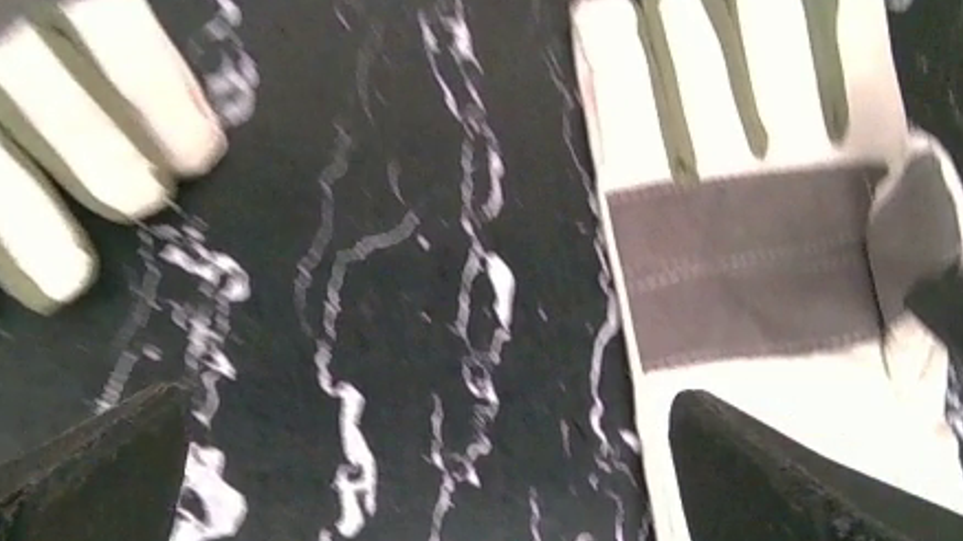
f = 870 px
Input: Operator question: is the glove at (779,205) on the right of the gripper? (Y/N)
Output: Y.
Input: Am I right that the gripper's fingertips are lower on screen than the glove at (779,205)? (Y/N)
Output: Y.
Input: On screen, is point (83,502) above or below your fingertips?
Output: Below.
